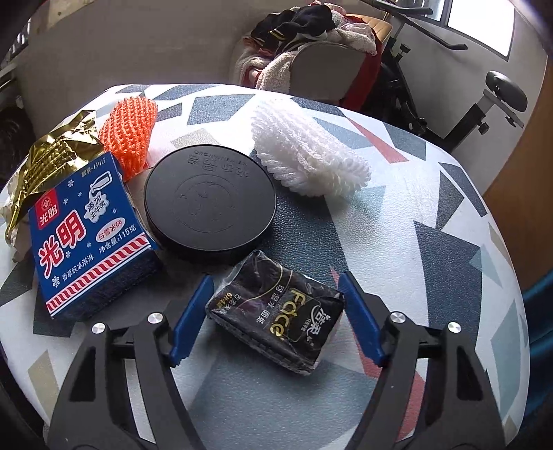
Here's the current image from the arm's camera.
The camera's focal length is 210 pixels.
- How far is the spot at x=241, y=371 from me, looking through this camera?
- 0.095 meters
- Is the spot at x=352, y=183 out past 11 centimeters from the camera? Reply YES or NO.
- YES
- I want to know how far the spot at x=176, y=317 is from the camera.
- 0.076 meters
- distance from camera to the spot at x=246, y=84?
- 0.766 meters
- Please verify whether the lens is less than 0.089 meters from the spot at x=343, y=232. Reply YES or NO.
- NO
